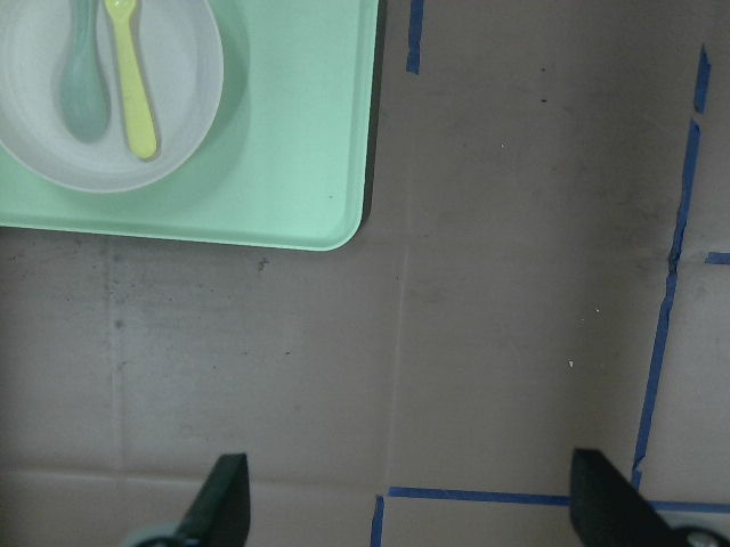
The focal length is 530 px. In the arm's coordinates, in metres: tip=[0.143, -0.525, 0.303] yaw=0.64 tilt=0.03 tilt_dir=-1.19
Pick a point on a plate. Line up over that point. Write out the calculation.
Plate: at (178, 37)
Where the gripper would land: (385, 298)
Gap right in the picture ≈ -0.160 m
Gap up in the picture ≈ 0.215 m
Picture right, in the arm's axes = (cos(yaw), sin(yaw)) = (cos(0.64), sin(0.64)) = (0.802, 0.597)
Picture up, in the arm's axes = (-sin(yaw), cos(yaw)) = (-0.597, 0.802)
Move = gap right × picture right + gap up × picture up = -0.160 × (0.802, 0.597) + 0.215 × (-0.597, 0.802) = (-0.257, 0.077) m
New position = tip + move = (0.143, -0.525) + (-0.257, 0.077) = (-0.114, -0.448) m
Distance to move = √((-0.257)² + 0.077²) = 0.268 m
Lined up to begin with (within 0.02 m)? 0.268 ≥ 0.02, so no
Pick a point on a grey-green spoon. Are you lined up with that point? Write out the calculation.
Grey-green spoon: at (84, 94)
Where the gripper would land: (385, 298)
Gap right in the picture ≈ -0.239 m
Gap up in the picture ≈ 0.174 m
Picture right, in the arm's axes = (cos(yaw), sin(yaw)) = (cos(0.64), sin(0.64)) = (0.802, 0.597)
Picture up, in the arm's axes = (-sin(yaw), cos(yaw)) = (-0.597, 0.802)
Move = gap right × picture right + gap up × picture up = -0.239 × (0.802, 0.597) + 0.174 × (-0.597, 0.802) = (-0.296, -0.003) m
New position = tip + move = (0.143, -0.525) + (-0.296, -0.003) = (-0.153, -0.528) m
Distance to move = √((-0.296)² + (-0.003)²) = 0.296 m
Lined up (within 0.02 m)? 0.296 ≥ 0.02, so no
